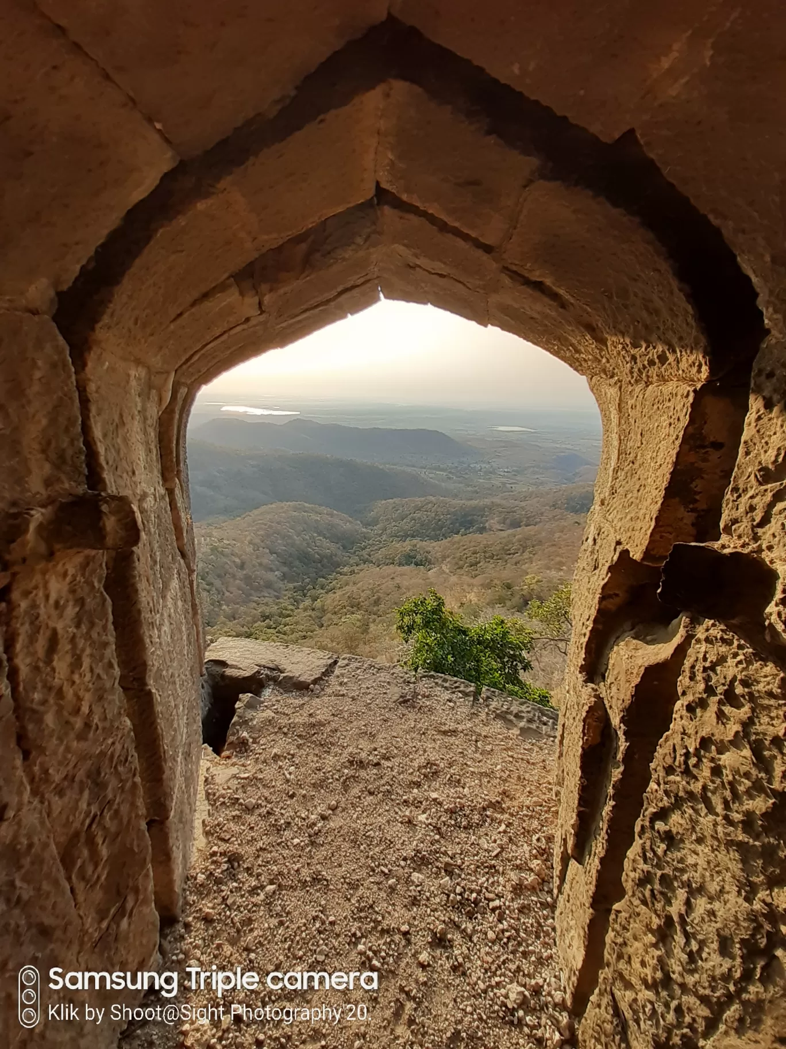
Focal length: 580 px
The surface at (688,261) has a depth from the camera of 1.3 metres.
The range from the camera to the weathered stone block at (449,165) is 1.3 metres.
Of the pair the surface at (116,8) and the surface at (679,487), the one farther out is the surface at (679,487).
